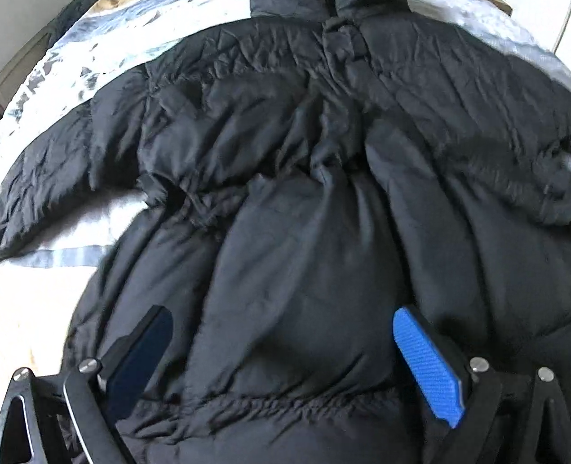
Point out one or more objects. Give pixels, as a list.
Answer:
- bed (32, 267)

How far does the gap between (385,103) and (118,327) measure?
12.17 inches

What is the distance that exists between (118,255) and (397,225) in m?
0.19

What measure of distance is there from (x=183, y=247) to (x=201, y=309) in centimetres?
4.4

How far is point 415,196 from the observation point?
0.523 feet

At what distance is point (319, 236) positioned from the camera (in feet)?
0.47

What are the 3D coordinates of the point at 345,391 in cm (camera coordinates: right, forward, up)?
(2.8, 11.1, -7.4)

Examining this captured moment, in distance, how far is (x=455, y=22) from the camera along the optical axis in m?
0.38

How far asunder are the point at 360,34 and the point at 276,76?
145 mm

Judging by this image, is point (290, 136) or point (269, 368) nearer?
point (269, 368)

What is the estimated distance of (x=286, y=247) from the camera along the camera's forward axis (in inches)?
5.75

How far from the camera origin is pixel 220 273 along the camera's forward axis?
155mm

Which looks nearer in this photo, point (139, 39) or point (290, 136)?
point (290, 136)

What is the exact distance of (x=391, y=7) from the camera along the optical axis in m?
0.32

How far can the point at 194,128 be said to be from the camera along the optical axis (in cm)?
20.5

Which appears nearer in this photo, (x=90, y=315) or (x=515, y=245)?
(x=515, y=245)

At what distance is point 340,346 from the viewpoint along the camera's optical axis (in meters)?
0.12

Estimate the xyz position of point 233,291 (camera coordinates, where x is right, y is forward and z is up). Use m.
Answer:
(-0.028, 0.145, -0.032)
